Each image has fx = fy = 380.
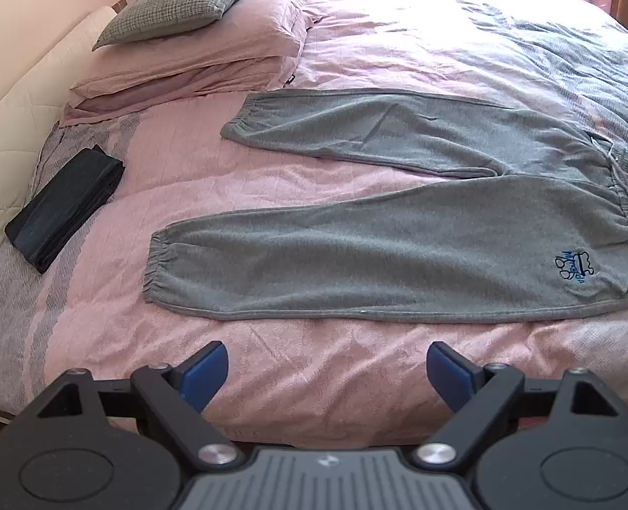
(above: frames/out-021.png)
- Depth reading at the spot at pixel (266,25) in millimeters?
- Roughly 784 millimetres
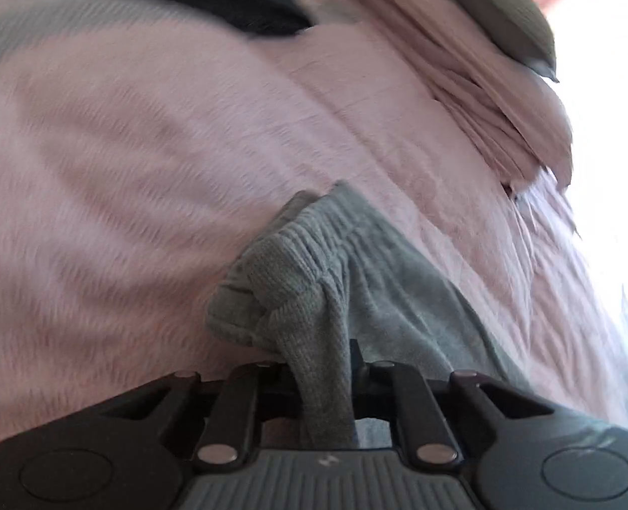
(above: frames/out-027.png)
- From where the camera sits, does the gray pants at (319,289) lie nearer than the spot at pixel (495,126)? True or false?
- True
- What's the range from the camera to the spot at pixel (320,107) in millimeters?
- Roughly 359 millimetres
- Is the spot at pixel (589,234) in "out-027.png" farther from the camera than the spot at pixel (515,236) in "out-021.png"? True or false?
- True
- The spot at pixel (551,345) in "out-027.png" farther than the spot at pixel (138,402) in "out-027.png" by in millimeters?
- Roughly 332 millimetres
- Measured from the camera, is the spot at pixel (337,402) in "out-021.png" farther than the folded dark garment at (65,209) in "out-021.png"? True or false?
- False
